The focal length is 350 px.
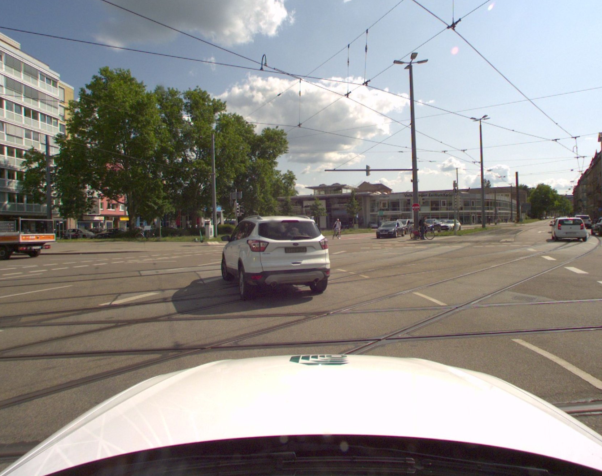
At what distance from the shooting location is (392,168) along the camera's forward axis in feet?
89.7

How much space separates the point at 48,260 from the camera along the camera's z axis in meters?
17.9

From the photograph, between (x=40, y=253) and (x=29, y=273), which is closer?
(x=29, y=273)

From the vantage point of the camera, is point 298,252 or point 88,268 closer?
point 298,252

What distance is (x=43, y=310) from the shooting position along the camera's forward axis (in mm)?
6771

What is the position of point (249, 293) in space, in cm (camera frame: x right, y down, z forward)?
(-96, 101, 672)

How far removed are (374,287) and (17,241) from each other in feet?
61.7

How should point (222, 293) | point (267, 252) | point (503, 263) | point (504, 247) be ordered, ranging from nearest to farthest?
point (267, 252) → point (222, 293) → point (503, 263) → point (504, 247)

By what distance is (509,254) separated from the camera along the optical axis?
13.8m

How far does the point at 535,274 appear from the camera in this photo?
9.04 m

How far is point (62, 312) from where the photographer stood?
6.60 metres

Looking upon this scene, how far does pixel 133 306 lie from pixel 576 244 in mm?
20541

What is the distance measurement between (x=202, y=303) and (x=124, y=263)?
946 centimetres

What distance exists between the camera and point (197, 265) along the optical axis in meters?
13.7

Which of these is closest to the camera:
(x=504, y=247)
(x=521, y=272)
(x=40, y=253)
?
(x=521, y=272)

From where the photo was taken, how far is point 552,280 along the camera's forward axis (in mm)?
8028

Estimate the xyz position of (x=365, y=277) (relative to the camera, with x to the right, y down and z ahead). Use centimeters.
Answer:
(175, 103, 939)

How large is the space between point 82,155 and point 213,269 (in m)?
35.1

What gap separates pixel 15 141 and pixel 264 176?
3040 cm

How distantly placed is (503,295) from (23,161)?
54701mm

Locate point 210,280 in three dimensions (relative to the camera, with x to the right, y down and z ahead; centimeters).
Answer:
(-242, 113, 965)

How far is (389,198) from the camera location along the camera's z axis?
245ft
